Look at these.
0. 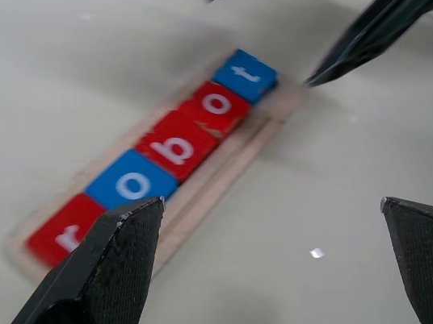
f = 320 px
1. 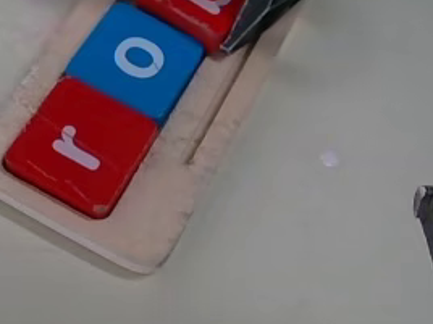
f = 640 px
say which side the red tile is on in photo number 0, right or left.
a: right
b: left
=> b
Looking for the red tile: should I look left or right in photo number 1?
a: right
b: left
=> b
